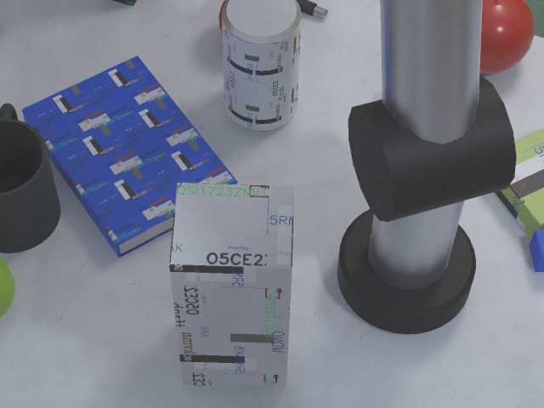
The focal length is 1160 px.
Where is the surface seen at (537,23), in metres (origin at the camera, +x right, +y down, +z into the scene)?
(0.508, -0.345, 2.199)

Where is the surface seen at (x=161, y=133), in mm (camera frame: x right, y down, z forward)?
(-97, -62, 1010)

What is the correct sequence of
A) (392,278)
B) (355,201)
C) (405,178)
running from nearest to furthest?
(405,178), (392,278), (355,201)

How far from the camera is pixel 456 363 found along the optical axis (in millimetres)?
907

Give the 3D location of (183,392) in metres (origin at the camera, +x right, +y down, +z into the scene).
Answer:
(-0.068, 0.145, 0.891)

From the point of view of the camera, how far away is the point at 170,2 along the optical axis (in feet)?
3.697

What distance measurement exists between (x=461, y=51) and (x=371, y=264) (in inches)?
9.59

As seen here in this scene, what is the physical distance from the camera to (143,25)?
43.67 inches

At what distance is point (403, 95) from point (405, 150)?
0.121ft

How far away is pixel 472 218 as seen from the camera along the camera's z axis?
986 millimetres

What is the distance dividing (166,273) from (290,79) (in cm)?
19.7

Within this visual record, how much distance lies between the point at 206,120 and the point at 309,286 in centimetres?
19.5

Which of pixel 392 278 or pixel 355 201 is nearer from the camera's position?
pixel 392 278

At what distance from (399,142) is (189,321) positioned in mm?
194

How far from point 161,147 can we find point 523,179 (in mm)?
311

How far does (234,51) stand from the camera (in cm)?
96.0

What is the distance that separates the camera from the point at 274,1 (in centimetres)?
96.1

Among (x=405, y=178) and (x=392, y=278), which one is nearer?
(x=405, y=178)

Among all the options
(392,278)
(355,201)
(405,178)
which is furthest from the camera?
(355,201)

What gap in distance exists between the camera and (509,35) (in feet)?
3.359

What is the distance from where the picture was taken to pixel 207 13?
3.672 ft

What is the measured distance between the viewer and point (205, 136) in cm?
103.3
